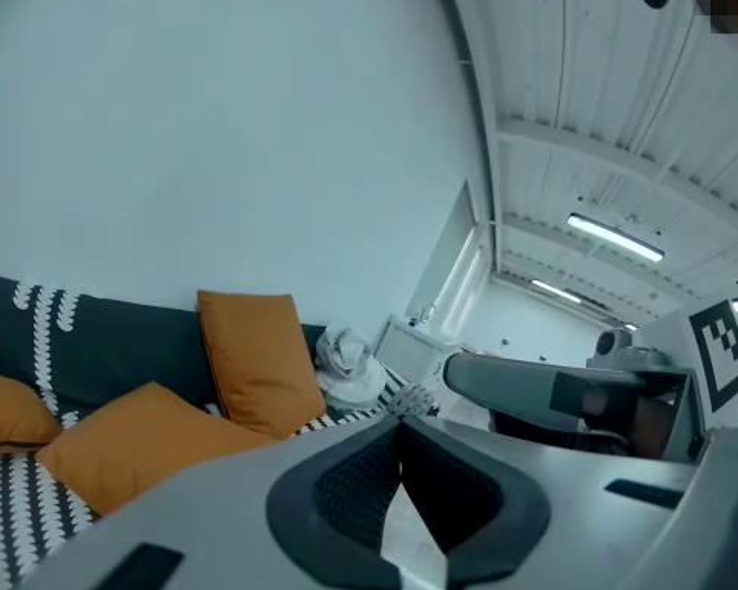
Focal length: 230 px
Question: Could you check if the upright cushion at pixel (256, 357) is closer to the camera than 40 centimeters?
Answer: no

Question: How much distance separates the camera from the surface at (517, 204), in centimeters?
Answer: about 264.5 centimeters

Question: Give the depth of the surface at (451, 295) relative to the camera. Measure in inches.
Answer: about 136.3 inches

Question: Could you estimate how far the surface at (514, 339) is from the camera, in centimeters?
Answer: about 459.4 centimeters

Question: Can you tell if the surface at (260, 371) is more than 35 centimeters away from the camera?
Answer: yes

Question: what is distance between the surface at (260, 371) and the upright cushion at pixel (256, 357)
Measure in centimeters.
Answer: about 4.5 centimeters

